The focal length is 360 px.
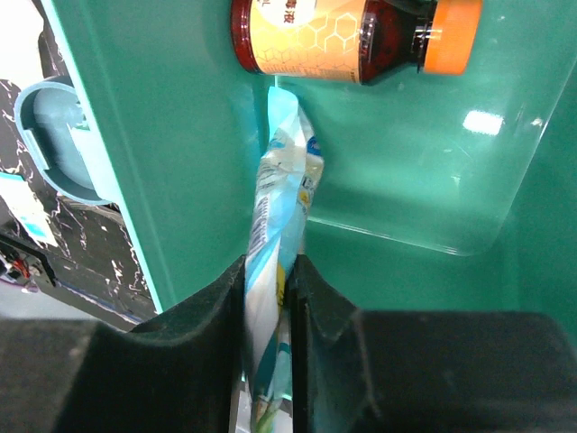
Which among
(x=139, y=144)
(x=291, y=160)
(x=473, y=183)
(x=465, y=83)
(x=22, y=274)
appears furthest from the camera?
(x=22, y=274)

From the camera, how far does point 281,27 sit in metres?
0.144

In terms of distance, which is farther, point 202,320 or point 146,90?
point 146,90

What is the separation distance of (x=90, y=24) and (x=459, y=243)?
215 millimetres

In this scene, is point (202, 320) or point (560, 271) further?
point (560, 271)

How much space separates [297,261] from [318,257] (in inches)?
4.25

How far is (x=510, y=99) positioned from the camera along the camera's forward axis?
16.6 centimetres

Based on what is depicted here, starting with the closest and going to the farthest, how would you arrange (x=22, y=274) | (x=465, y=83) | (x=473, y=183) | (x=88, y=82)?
1. (x=88, y=82)
2. (x=465, y=83)
3. (x=473, y=183)
4. (x=22, y=274)

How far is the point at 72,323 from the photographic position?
3.8cm

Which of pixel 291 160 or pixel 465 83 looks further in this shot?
pixel 465 83

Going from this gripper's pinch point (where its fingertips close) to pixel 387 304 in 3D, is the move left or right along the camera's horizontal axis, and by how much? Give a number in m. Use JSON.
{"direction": "right", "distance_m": 0.064}

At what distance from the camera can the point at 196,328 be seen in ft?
0.230

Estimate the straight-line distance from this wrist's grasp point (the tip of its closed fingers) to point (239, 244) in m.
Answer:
0.064

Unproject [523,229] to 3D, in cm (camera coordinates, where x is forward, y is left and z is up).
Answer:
(17.8, -11.9, -0.5)

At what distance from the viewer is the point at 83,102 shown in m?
0.102

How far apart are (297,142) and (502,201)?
0.404ft

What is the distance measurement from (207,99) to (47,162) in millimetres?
67

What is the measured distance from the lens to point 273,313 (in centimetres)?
11.0

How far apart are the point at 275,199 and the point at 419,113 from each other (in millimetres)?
105

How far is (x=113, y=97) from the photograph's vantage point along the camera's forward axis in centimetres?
10.9

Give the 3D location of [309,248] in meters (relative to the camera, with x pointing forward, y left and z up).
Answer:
(0.242, -0.014, -0.019)

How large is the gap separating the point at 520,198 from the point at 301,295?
14.8cm

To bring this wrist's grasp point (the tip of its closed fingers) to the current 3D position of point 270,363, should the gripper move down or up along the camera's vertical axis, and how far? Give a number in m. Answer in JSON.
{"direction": "down", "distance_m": 0.027}

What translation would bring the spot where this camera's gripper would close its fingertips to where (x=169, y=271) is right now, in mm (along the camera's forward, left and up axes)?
(6, 45, -6)

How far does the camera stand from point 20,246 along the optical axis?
1.632ft

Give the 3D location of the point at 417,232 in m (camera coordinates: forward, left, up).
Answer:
(0.229, -0.083, -0.008)

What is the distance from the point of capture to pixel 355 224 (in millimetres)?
245
